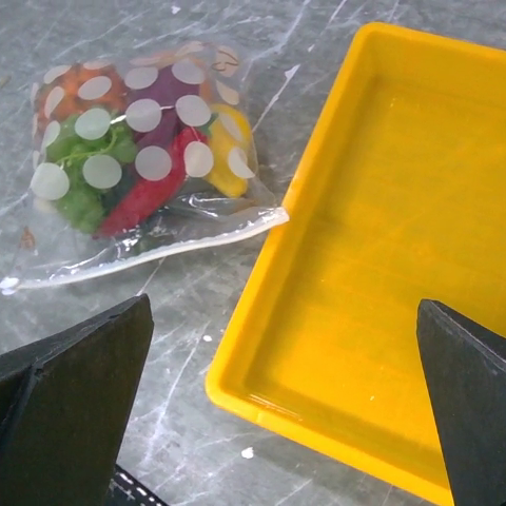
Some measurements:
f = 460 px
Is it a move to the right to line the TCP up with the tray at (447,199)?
Yep.
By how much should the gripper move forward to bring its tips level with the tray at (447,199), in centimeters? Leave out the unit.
23.5
